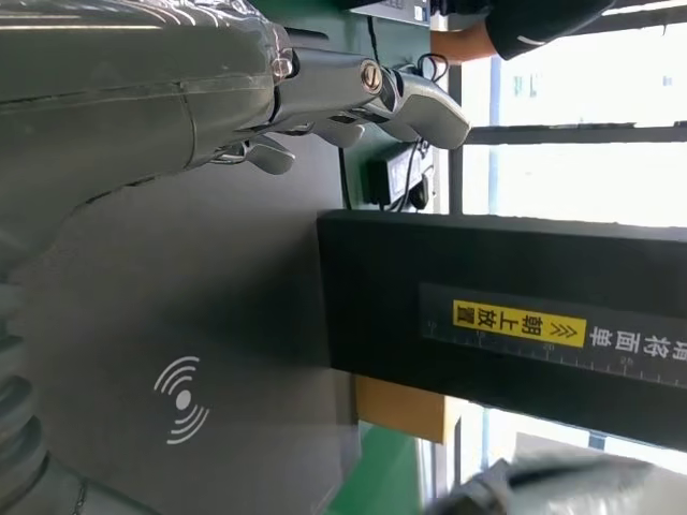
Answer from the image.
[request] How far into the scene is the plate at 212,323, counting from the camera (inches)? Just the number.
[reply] 11
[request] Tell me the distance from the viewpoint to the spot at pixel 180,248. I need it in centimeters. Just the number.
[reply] 25
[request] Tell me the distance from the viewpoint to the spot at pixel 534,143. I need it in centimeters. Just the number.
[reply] 266
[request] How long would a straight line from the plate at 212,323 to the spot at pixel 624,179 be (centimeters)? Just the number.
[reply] 279
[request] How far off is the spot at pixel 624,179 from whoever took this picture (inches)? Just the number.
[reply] 99
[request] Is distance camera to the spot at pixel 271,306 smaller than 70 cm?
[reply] yes
